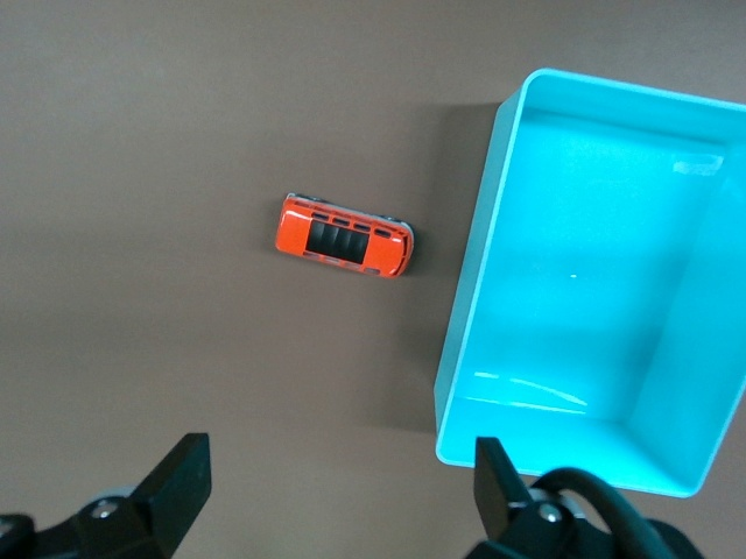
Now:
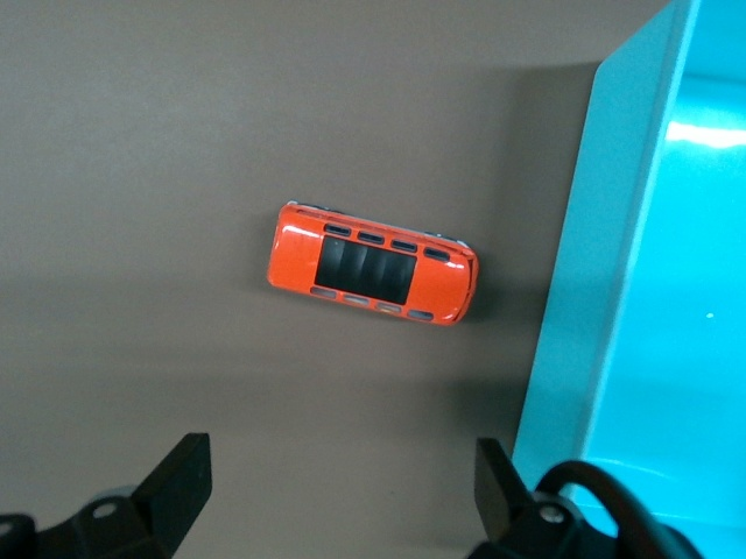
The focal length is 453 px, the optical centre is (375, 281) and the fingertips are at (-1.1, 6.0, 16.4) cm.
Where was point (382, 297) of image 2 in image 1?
[348, 259]
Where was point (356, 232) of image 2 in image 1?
[332, 218]
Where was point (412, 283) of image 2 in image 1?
[366, 251]
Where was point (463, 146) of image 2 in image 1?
[407, 157]
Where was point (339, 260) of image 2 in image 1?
[321, 235]
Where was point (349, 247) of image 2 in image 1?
[327, 227]
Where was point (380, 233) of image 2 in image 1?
[347, 218]
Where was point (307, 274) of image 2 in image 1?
[300, 243]
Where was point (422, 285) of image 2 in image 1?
[373, 253]
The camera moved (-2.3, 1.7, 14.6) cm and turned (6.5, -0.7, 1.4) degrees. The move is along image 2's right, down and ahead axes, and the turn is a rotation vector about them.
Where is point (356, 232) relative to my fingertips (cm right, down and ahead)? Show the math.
Same point in image 1: (332, 218)
Lens distortion: small
Corrected for the turn = (332, 218) rotated by (-6.5, 0.7, -1.4) degrees = (337, 271)
Disparity in y = 271 − 232 = 39 px
Pixels from centre = 271 − 281 = -10 px
Depth = (focal length × move down − pixels from centre × move ahead) / disparity = (453 × 1.7 − (-10) × 14.6) / 39 = (770.1 − (-146)) / 39 = 916.1 / 39 = 23.5 cm
Right of the camera = (x − centre x) × depth / focal length = (356 − 375) × 23.5 / 453 = -1.0 cm
Down from the camera = (y − centre y) × depth / focal length = (232 − 281) × 23.5 / 453 = -2.5 cm
Offset = (right, down, depth) − fingertips = (-1.0, -2.5, 23.5) − (-1.1, 6.0, 16.4) = (0.1, -8.5, 7.1) cm
Between the fingers? no
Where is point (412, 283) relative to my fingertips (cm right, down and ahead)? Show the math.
Same point in image 1: (366, 251)
Lens distortion: small
Corrected for the turn = (366, 251) rotated by (-6.5, 0.7, -1.4) degrees = (371, 303)
Disparity in x = 371 − 412 = -41 px
Pixels from centre = 371 − 375 = -4 px
Depth = (focal length × move right − pixels from centre × move ahead) / disparity = (453 × (-2.3) − (-4) × 14.6) / (-41) = (-1041.9 − (-58.4)) / (-41) = -983.5 / (-41) = 24.0 cm
Right of the camera = (x − centre x) × depth / focal length = (412 − 375) × 24.0 / 453 = 2.0 cm
Down from the camera = (y − centre y) × depth / focal length = (283 − 281) × 24.0 / 453 = 0.1 cm
Offset = (right, down, depth) − fingertips = (2.0, 0.1, 24.0) − (-1.1, 6.0, 16.4) = (3.1, -5.9, 7.6) cm
Between the fingers? no
